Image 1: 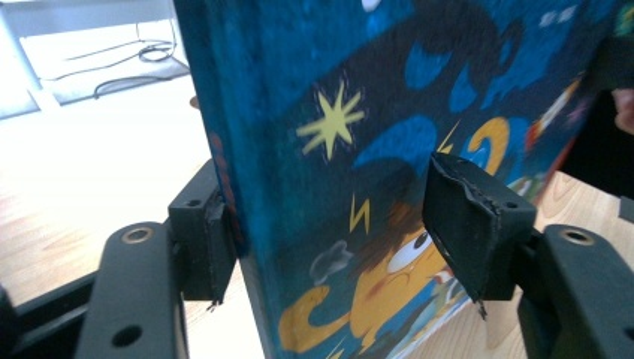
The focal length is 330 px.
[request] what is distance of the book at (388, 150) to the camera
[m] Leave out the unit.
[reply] 0.089
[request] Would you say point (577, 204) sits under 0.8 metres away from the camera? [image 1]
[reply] yes
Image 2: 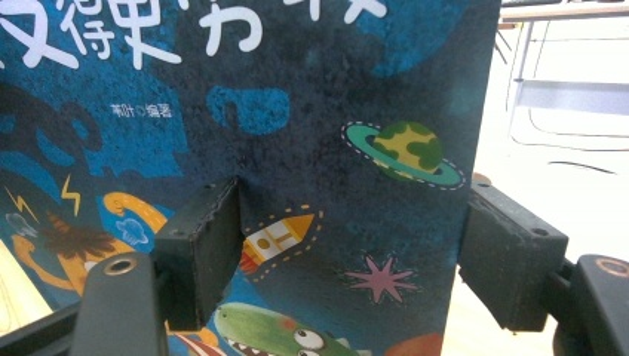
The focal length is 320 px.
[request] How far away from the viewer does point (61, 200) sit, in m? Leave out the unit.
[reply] 0.152
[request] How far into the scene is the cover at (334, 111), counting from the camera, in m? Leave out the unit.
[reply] 0.080
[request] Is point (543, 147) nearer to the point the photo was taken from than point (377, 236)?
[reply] no
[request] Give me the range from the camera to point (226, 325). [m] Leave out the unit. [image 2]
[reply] 0.150
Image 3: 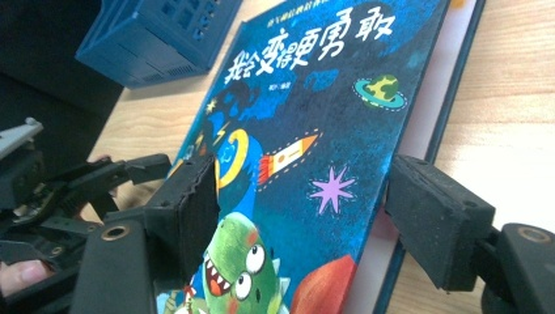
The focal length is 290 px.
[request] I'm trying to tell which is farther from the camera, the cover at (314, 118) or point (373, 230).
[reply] cover at (314, 118)
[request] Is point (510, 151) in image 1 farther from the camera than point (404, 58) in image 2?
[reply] yes
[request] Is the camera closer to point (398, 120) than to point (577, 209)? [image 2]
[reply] yes
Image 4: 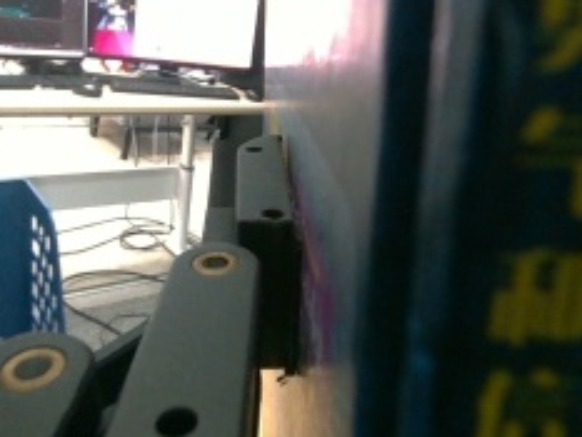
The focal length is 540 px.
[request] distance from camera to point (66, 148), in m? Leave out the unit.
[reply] 2.237
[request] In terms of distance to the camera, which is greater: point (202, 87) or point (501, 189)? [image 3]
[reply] point (202, 87)
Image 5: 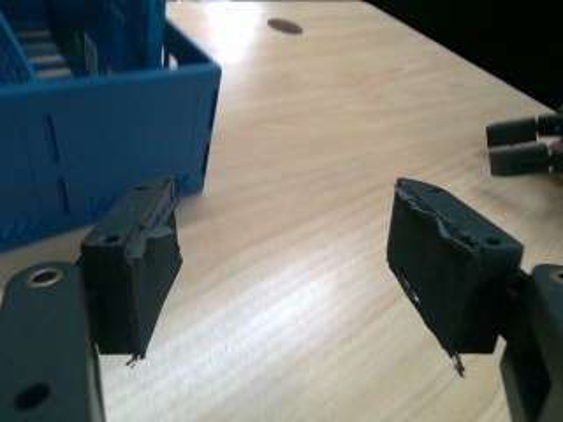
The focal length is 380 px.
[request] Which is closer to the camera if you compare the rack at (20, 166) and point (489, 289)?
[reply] point (489, 289)
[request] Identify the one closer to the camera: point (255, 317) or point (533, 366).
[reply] point (533, 366)
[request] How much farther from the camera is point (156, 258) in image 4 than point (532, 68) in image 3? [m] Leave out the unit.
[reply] 2.151
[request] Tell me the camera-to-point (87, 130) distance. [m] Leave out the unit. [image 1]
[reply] 0.370
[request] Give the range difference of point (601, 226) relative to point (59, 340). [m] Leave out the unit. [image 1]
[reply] 0.275
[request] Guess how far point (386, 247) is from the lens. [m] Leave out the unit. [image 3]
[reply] 0.111
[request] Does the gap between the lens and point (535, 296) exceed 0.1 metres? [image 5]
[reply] no
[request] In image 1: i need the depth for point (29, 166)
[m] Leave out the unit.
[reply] 0.317
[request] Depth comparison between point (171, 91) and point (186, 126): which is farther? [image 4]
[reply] point (186, 126)
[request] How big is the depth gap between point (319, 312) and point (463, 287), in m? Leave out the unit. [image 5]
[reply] 0.134
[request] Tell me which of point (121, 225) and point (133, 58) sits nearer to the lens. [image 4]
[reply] point (133, 58)
